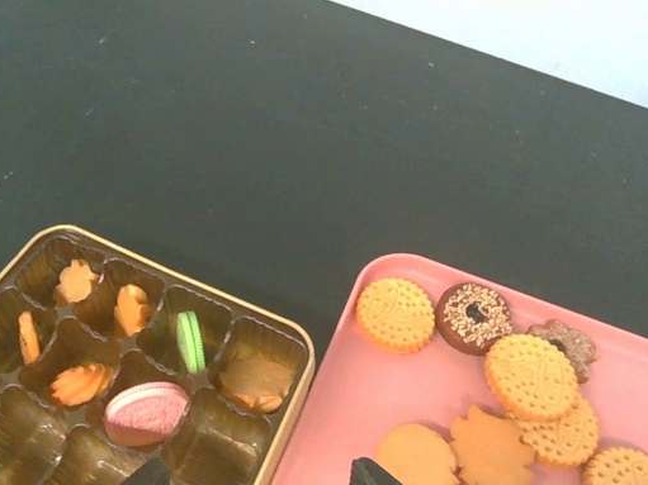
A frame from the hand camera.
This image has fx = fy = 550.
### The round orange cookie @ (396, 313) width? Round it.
5 centimetres

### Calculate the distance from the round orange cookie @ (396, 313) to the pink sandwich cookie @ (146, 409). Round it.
16 centimetres

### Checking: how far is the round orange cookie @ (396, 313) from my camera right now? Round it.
34 centimetres

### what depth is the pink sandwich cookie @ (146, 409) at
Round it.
27 centimetres

